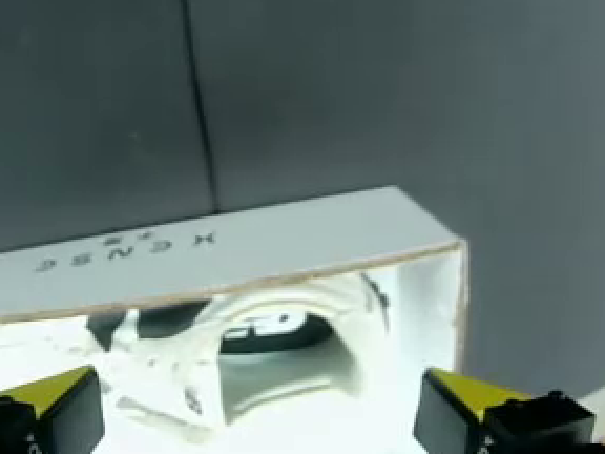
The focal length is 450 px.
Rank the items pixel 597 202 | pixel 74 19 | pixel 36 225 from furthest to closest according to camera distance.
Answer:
1. pixel 597 202
2. pixel 36 225
3. pixel 74 19

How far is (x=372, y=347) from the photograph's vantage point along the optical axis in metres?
0.240

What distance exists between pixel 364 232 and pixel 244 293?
0.258 feet

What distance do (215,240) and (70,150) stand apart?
0.119 m

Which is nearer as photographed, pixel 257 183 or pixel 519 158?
pixel 257 183

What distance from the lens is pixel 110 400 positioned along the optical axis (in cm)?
23.2

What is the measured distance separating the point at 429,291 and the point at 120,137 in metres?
0.220

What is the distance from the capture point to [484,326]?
1.245ft

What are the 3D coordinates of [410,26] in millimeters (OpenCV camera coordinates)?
(76, -136, 275)

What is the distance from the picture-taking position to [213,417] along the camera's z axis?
0.720 ft

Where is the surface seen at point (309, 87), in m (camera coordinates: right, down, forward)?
(0.006, -0.091, 0.280)

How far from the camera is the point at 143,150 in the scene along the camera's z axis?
276 millimetres

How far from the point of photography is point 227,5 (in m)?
0.252

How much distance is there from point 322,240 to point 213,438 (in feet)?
0.453

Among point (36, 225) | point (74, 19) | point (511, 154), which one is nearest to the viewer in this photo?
point (74, 19)

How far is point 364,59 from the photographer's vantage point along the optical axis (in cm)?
27.9

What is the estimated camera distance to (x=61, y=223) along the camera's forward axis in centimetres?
28.4

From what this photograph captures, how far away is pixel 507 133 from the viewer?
31.5 centimetres

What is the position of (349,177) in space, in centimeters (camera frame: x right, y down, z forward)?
(3.3, -3.4, 30.7)

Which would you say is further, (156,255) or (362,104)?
(362,104)

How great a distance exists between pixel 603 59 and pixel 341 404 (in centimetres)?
35.5

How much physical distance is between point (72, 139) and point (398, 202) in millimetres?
221

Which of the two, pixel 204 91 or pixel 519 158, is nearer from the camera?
pixel 204 91
